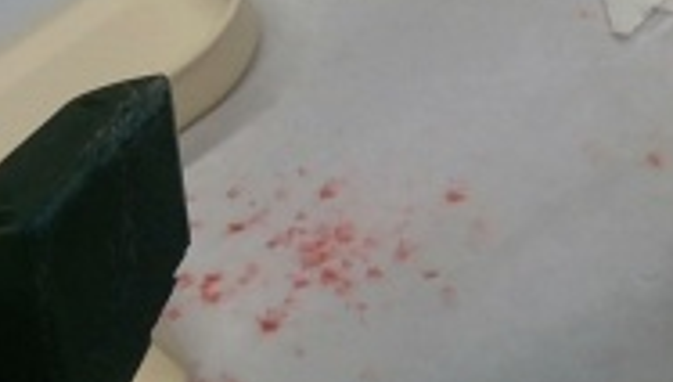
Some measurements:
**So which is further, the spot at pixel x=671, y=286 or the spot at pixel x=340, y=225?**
The spot at pixel x=340, y=225 is farther.

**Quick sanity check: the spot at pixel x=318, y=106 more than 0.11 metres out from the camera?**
Yes.

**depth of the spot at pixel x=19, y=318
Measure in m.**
0.076 metres.

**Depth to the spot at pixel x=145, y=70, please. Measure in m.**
0.248 metres.

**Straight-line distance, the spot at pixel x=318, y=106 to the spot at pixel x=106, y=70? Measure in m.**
roughly 0.081 metres

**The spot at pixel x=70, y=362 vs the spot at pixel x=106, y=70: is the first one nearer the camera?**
Yes.

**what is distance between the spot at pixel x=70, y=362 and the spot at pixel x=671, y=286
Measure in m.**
About 0.116 metres.

